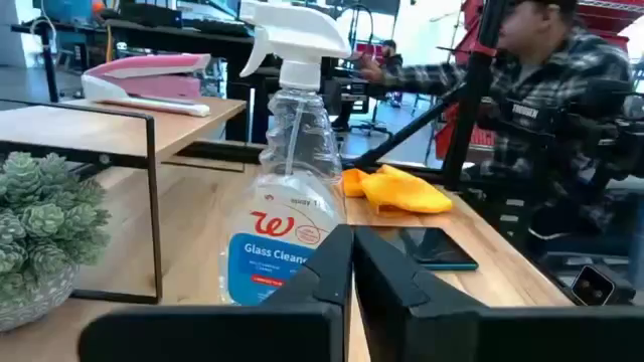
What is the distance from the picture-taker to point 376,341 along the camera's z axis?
0.078 metres

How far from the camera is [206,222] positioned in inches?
19.14

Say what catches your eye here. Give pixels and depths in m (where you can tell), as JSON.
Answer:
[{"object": "plaid shirt", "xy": [587, 66]}, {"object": "tablet", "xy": [435, 247], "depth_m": 0.497}, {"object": "cloth", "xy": [394, 189], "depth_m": 0.629}]

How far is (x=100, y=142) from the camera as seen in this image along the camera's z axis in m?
0.302

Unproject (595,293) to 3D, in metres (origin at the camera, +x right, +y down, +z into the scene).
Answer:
(0.323, 0.130, 0.385)

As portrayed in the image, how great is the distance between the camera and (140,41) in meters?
1.037

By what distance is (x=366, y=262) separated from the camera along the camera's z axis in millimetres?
84

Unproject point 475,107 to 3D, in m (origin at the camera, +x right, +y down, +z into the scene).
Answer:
(0.341, -0.176, 0.735)

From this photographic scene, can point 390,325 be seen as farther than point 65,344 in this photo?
No

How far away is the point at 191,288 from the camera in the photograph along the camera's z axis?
35.1cm

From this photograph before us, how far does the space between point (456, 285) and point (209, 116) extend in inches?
16.00

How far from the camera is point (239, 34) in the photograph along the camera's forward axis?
100.9cm

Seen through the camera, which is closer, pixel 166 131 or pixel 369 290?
pixel 369 290

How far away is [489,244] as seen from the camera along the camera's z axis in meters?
0.536

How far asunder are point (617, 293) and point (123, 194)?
0.703 m

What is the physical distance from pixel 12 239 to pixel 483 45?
0.796 meters

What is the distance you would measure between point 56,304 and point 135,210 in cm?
22.9

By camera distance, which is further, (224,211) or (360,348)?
(224,211)
